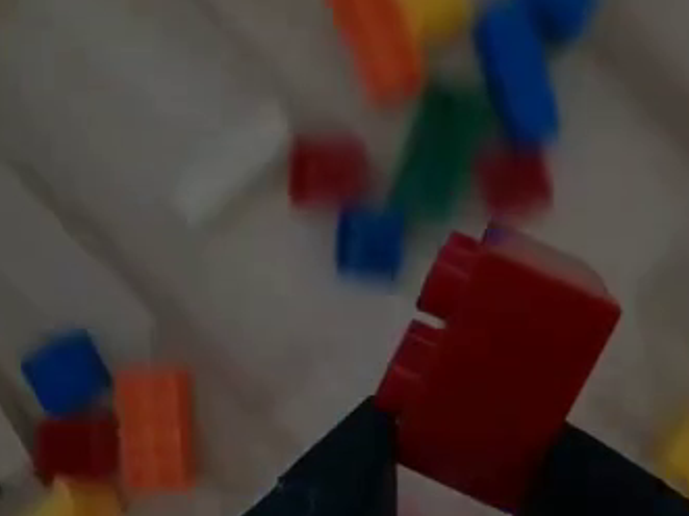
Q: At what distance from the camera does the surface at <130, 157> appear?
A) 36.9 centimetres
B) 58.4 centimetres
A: A
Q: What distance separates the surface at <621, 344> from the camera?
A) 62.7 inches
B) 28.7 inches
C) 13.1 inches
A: C
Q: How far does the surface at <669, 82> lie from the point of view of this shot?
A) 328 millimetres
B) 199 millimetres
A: A
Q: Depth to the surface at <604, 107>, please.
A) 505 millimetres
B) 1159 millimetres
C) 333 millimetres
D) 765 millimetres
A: C
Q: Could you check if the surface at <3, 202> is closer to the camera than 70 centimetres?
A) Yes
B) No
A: A
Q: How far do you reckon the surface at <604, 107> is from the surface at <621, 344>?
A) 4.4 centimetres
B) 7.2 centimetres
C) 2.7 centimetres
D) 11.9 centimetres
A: D
